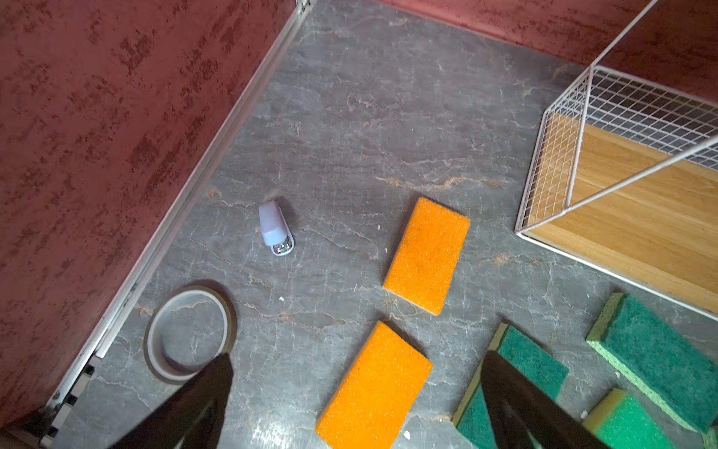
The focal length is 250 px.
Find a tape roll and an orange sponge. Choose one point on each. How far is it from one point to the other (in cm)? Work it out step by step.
Tape roll: pixel (165, 371), depth ~ 26.3 cm
Orange sponge: pixel (362, 418), depth ~ 24.7 cm
Offset across the image ~ 20.8 cm
Depth offset = 26.3 - 24.7 = 1.6 cm
Straight-line distance = sqrt(offset across the image**2 + depth offset**2) = sqrt(20.8**2 + 1.6**2) = 20.9 cm
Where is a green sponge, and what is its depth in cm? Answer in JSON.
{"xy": [632, 337], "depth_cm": 27.2}
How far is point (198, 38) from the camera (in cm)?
33.0
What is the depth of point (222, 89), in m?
0.398
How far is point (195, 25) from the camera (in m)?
0.319
